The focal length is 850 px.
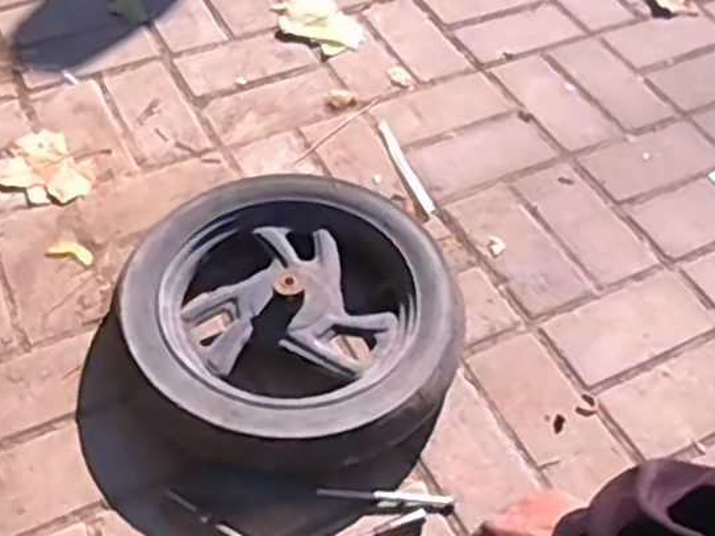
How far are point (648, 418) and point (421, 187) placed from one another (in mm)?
393

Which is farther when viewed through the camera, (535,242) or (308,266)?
(535,242)

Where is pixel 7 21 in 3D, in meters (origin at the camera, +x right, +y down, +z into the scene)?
(-0.518, -0.365, 1.237)

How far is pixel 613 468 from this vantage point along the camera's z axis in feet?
2.78

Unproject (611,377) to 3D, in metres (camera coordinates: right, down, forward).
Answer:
(0.274, 0.118, 0.922)

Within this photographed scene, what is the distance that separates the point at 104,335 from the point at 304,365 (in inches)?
8.24

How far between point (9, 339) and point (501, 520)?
0.56 meters

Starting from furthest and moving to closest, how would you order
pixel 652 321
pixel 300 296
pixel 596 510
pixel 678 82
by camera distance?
pixel 678 82 > pixel 652 321 > pixel 300 296 > pixel 596 510

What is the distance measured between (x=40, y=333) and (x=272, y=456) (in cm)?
30.5

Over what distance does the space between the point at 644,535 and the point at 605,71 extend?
2.944 feet

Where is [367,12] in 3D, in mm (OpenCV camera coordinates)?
(15, -400, 1326)

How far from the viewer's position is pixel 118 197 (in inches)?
40.73

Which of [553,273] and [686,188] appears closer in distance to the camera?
[553,273]

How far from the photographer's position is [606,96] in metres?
1.23

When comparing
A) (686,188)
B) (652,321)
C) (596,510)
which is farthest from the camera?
(686,188)

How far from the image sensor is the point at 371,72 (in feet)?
4.01

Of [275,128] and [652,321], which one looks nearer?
[652,321]

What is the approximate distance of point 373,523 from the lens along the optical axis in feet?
2.62

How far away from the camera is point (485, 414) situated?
2.892 feet

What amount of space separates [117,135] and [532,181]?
54.7 centimetres

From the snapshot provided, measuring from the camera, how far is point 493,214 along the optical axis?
106.6 centimetres

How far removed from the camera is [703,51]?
1.31m

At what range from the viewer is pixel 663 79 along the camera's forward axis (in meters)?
1.26
